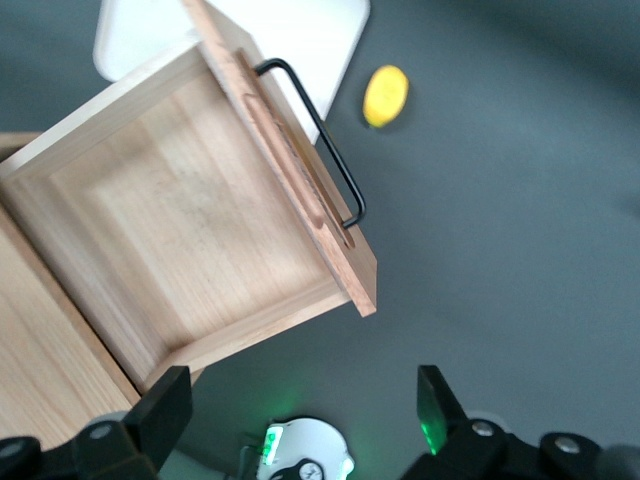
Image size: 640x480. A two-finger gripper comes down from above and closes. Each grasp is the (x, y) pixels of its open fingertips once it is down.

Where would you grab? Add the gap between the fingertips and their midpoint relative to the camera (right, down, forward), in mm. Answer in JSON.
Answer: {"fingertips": [[361, 91], [408, 107]], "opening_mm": 73, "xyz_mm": [88, -209, 568]}

